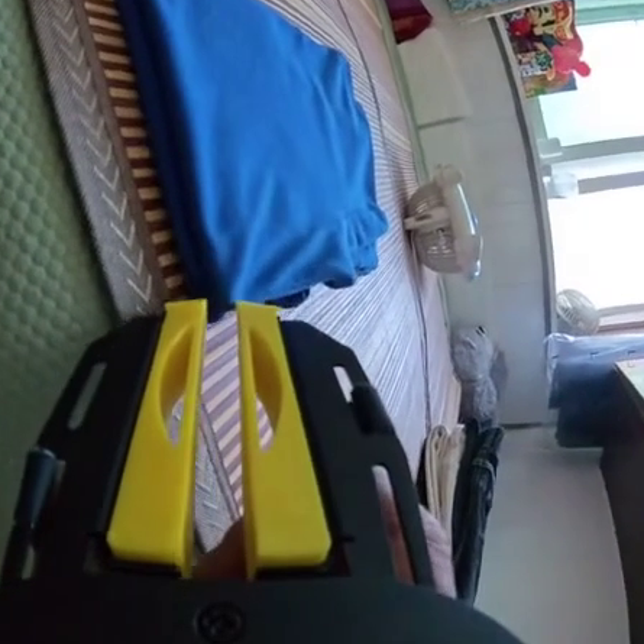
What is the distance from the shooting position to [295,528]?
0.065m

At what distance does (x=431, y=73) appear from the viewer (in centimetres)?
188.6

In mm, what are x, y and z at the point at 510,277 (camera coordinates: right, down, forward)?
(1066, -242, 2208)

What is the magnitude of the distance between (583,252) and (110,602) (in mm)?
2666

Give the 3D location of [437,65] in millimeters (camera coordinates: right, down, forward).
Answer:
(663, -1296, 1869)

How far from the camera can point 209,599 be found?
46 mm

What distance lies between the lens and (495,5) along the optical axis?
164.0 centimetres

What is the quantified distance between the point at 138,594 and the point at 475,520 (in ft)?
2.672

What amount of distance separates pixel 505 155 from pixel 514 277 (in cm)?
65.1

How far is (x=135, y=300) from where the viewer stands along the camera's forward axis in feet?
0.567

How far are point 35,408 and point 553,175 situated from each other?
8.250ft

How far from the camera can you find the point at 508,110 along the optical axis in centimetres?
190.1

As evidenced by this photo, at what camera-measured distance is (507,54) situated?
178.8cm

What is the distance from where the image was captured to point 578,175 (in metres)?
2.019

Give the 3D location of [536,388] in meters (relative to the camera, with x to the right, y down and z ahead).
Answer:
(1.343, 0.401, 2.388)

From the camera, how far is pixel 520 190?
80.37 inches
